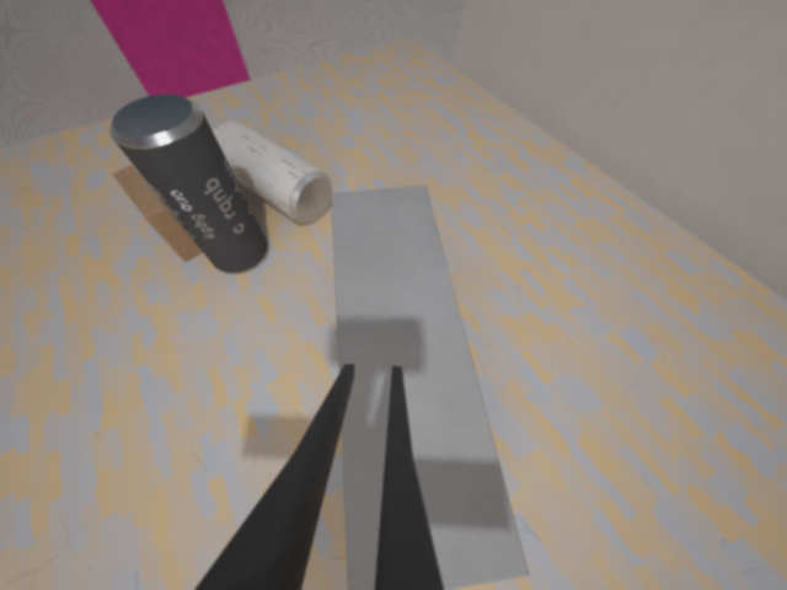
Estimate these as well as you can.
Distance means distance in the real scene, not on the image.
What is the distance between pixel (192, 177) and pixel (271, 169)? Roughly 10 cm.
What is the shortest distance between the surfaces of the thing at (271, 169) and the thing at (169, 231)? Roughly 6 cm.
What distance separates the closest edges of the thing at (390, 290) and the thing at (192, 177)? Roughly 7 cm.
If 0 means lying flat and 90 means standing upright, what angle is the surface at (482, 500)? Roughly 0°.
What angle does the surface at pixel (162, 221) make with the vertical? Roughly 0°.
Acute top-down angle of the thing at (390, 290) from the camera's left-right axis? Roughly 83°.
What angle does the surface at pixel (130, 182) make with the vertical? Roughly 90°.
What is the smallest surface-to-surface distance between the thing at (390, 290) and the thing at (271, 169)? Roughly 5 cm.
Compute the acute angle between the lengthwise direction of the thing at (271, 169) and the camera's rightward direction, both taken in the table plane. Roughly 39°.
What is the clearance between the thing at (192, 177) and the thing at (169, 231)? Roughly 1 cm.
